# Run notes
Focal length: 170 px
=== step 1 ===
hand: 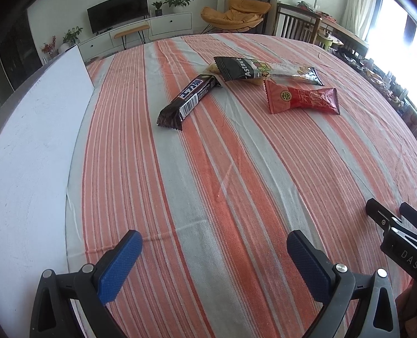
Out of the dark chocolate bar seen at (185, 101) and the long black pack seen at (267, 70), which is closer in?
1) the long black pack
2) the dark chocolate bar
2
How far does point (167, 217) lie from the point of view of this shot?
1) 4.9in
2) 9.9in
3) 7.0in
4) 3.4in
1
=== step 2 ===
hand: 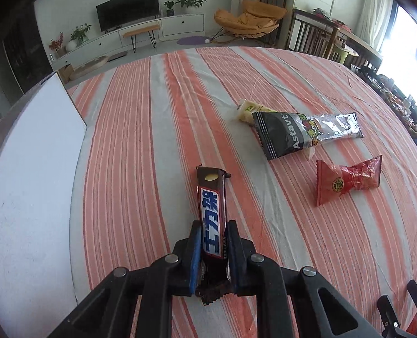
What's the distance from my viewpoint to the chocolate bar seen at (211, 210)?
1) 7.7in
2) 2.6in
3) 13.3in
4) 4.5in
4
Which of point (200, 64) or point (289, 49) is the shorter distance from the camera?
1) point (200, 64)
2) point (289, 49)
1
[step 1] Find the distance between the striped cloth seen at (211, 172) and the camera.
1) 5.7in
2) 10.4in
1
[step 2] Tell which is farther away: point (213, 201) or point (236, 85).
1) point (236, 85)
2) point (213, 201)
1
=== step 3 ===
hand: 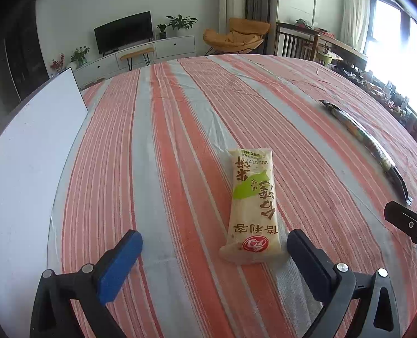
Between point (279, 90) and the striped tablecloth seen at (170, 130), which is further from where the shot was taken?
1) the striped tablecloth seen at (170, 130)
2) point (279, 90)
2
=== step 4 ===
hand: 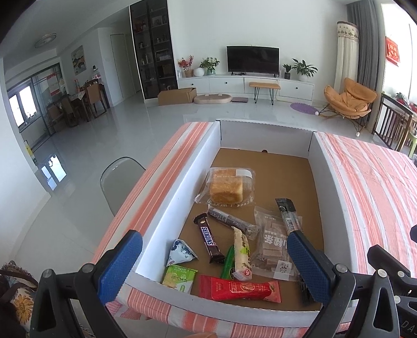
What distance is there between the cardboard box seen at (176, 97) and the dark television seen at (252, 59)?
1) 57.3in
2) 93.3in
1
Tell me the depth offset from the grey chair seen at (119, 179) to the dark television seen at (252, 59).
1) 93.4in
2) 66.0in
2
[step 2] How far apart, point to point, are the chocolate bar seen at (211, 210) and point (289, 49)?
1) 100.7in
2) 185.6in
1
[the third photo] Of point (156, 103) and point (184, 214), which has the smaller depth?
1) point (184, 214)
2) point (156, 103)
1
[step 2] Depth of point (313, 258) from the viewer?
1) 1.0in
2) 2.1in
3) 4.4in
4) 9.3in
3
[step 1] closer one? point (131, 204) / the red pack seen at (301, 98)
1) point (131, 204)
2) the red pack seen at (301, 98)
1
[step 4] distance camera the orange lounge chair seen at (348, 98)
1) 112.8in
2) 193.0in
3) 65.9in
3
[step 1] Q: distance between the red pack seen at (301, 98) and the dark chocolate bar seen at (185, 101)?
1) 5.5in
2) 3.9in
1
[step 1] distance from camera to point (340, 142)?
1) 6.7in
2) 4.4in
1
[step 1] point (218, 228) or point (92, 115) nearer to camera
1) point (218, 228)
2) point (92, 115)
1
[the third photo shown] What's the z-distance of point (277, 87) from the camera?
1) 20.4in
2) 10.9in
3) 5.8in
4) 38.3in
2
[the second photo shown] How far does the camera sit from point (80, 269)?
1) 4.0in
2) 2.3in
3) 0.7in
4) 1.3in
1
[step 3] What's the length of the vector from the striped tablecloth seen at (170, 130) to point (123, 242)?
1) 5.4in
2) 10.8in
1
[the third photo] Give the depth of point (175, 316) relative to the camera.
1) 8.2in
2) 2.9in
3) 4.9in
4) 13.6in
2
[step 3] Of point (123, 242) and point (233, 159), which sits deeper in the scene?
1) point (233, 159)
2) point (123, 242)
1
